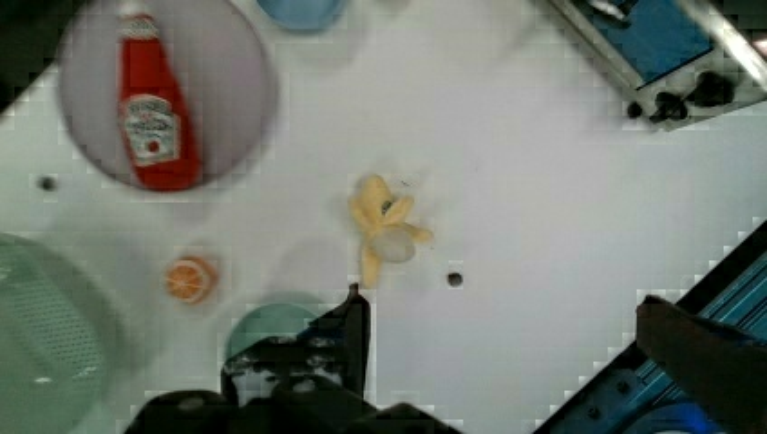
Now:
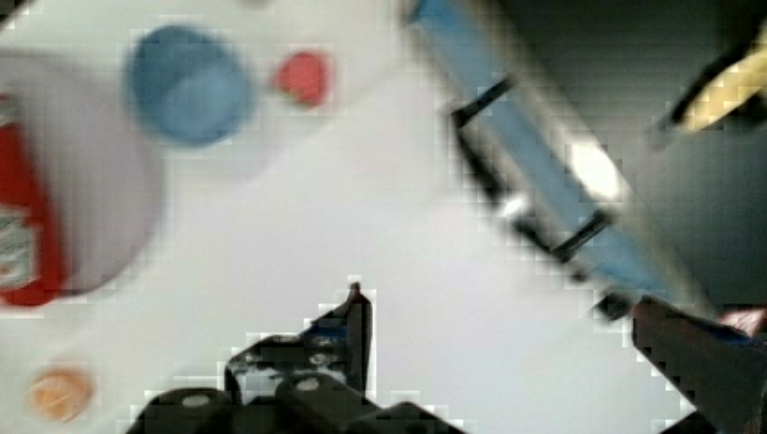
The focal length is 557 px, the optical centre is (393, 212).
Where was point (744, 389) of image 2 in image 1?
on the gripper
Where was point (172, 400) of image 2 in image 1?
on the gripper
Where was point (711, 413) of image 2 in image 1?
on the gripper
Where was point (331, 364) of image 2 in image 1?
on the gripper
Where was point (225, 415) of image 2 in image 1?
on the gripper
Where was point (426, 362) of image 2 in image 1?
out of view
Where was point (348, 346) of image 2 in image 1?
on the gripper
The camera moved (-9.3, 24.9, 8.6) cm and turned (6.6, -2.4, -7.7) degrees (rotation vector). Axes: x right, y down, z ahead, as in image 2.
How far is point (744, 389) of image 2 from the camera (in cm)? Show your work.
Match in image 1: it moves with the camera, so can't triangulate
Estimated depth ≈ 12.3 cm
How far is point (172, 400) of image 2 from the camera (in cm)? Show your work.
Match in image 1: it moves with the camera, so can't triangulate
Estimated depth ≈ 9.4 cm
